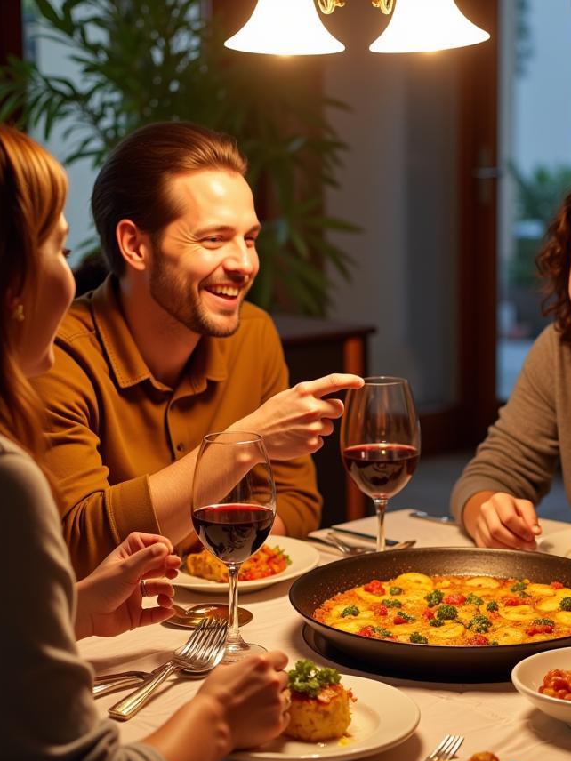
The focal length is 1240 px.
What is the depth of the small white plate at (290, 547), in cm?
197.7
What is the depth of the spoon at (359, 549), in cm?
216.6
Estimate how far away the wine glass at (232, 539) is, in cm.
156.7
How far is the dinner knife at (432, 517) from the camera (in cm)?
241.0
